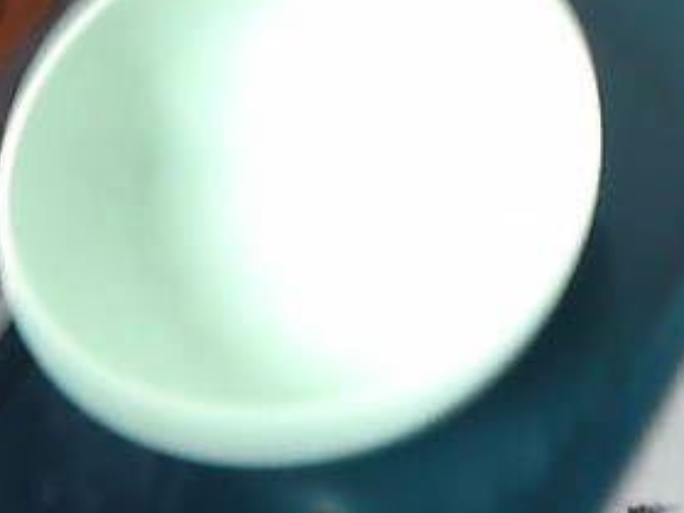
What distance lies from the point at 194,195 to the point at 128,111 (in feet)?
0.09

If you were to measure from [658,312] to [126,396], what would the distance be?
0.419 feet

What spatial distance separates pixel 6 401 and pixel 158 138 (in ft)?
0.27

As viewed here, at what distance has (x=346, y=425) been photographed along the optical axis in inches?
8.68

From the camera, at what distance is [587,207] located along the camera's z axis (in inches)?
8.78

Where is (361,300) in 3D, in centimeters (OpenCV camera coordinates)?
(0.5, 1.1, 28.4)

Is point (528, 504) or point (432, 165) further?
point (432, 165)

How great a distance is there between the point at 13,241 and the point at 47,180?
0.063 ft

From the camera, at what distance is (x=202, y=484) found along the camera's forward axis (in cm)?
28.4

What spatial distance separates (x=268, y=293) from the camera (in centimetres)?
29.1

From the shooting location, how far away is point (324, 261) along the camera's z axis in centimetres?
29.1

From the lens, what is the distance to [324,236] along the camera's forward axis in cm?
29.3

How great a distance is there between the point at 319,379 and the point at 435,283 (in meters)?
0.04

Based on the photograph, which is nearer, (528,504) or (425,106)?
(528,504)

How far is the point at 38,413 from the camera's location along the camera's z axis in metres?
0.30

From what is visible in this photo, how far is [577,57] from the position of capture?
0.761ft

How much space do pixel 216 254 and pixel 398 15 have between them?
0.08 meters

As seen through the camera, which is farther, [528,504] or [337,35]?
[337,35]

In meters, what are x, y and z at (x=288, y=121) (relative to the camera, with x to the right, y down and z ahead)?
(-0.014, -0.036, 0.298)

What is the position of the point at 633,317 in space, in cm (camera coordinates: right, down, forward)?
(7.3, 1.5, 27.0)

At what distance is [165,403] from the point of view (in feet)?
0.77
